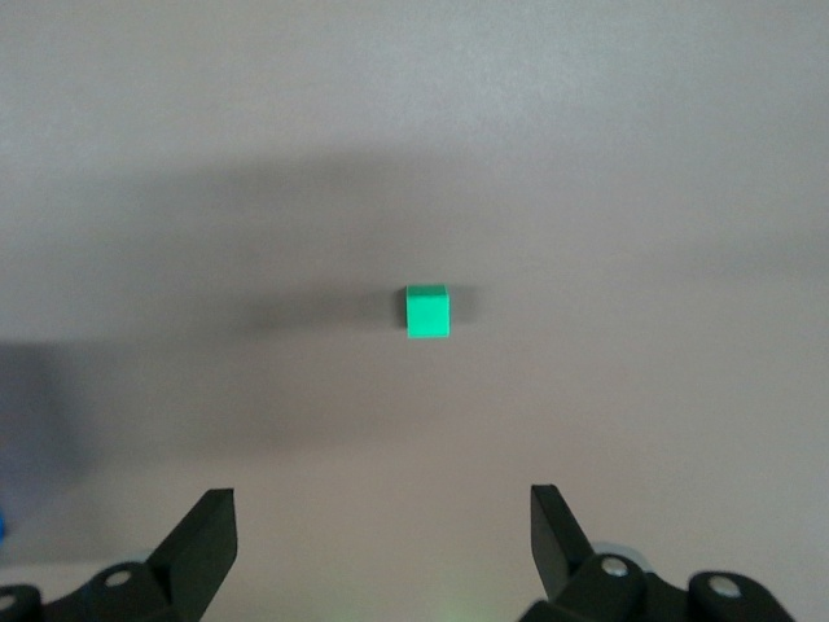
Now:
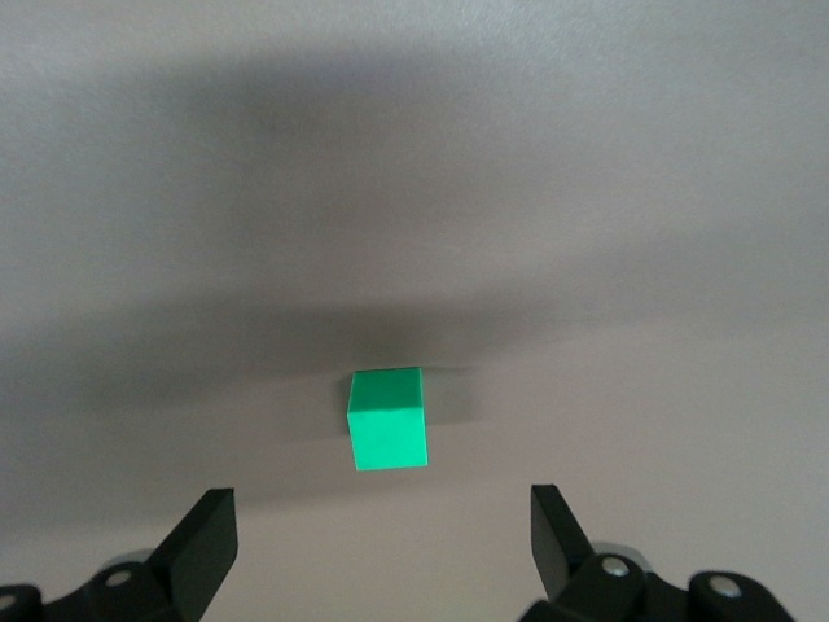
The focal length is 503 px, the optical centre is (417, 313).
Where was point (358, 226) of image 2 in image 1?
[419, 196]
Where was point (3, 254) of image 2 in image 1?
[222, 203]
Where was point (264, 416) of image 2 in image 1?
[351, 314]
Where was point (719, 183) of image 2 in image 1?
[613, 181]
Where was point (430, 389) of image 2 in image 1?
[452, 299]
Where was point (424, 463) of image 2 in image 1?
[449, 332]
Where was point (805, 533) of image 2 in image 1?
[689, 419]
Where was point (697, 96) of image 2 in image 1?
[598, 135]
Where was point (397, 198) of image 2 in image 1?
[441, 182]
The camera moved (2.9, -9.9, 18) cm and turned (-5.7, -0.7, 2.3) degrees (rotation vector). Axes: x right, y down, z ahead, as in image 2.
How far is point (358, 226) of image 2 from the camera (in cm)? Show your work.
In image 1: (419, 196)
Lens distortion: small
Corrected for the turn = (419, 196) rotated by (5.7, 0.7, -2.3) degrees = (419, 142)
Parallax in y = 142 − 226 = -84 px
Pixels from centre = 142 − 313 = -171 px
Depth = (focal length × move down − pixels from centre × move ahead) / parallax = (503 × (-9.9) − (-171) × 18) / (-84) = (-4979.7 − (-3078)) / (-84) = -1901.7 / (-84) = 22.6 cm
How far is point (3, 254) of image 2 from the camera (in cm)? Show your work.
In image 1: (222, 203)
Lens distortion: small
Corrected for the turn = (222, 203) rotated by (5.7, 0.7, -2.3) degrees = (219, 158)
Parallax in x = 219 − 3 = 216 px
Pixels from centre = 219 − 417 = -198 px
Depth = (focal length × move right − pixels from centre × move ahead) / parallax = (503 × 2.9 − (-198) × 18) / 216 = (1458.7 − (-3564)) / 216 = 5022.7 / 216 = 23.3 cm
